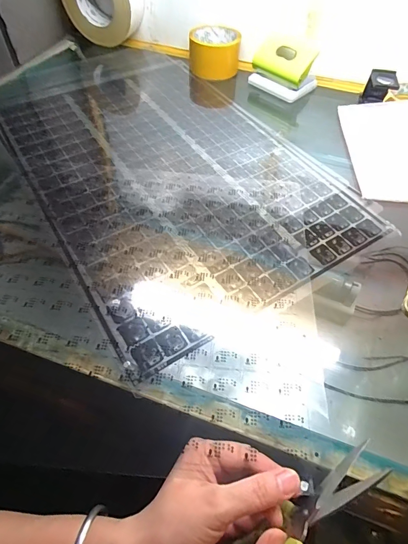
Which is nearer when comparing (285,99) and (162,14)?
(285,99)

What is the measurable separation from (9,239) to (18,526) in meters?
0.497

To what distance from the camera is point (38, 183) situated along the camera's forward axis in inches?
17.43

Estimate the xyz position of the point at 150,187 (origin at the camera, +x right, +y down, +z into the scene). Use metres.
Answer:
(-0.071, -0.110, 0.441)

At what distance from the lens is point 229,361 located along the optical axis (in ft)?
0.997

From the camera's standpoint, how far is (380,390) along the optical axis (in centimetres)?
48.4

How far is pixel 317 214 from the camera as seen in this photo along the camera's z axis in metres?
0.422

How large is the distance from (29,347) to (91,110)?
40.6 cm

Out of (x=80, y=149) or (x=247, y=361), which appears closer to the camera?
(x=247, y=361)

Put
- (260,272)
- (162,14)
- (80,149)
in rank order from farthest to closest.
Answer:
(162,14), (80,149), (260,272)

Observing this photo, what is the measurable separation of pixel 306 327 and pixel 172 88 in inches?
19.33

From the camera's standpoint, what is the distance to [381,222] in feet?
1.369

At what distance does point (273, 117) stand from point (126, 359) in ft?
1.766

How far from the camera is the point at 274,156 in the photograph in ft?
1.604

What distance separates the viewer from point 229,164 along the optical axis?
0.476m

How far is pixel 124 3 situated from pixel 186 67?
0.151m

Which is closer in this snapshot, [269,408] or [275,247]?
[269,408]

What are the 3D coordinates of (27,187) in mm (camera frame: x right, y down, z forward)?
(-231, -111, 439)

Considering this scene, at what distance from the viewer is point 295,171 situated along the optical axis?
18.50 inches

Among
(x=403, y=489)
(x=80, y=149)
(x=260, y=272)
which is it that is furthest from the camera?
(x=80, y=149)

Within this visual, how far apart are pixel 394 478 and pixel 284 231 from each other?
25.8 cm

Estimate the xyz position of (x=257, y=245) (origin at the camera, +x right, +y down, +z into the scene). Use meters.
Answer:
(0.062, -0.030, 0.389)

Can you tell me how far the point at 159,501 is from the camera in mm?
236
